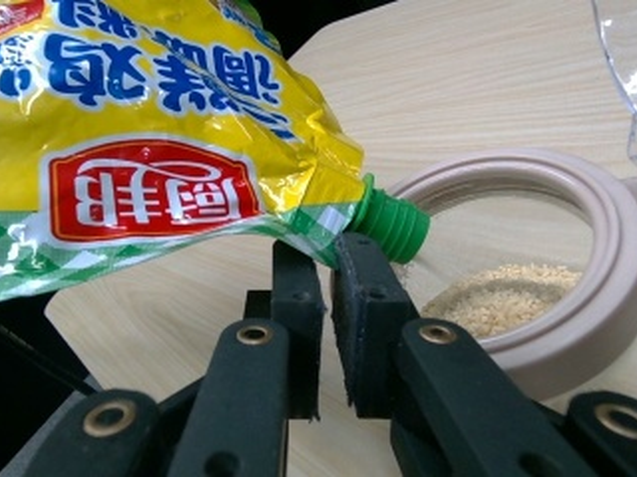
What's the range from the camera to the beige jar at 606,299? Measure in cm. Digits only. 9.1
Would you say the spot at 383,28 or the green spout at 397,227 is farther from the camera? spot at 383,28
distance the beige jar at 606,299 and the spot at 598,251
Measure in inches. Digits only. 0.5
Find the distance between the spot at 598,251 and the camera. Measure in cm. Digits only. 9.8
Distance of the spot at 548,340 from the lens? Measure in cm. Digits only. 9.0
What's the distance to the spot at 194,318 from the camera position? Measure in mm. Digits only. 316
